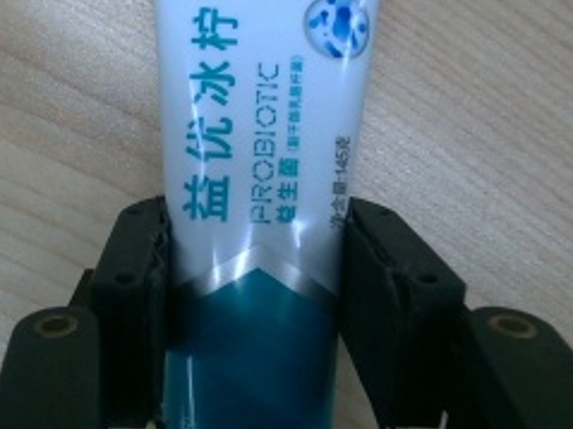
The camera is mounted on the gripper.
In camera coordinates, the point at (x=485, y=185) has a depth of 11.6 centimeters.
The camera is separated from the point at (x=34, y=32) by 10.0 centimeters.
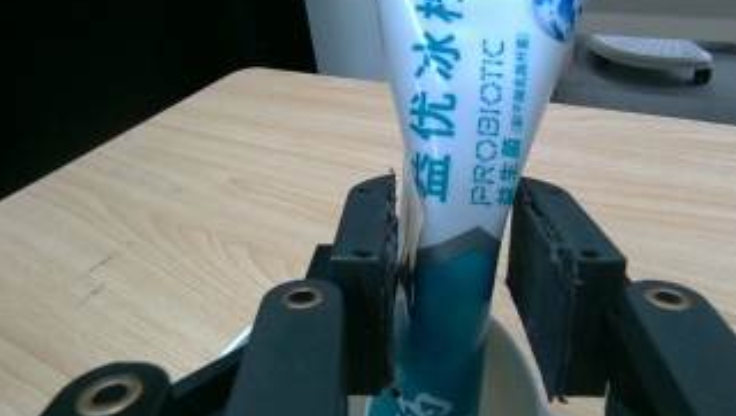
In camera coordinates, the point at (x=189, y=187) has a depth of 37.2 centimeters.
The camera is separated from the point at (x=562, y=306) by 7.4 centimeters.
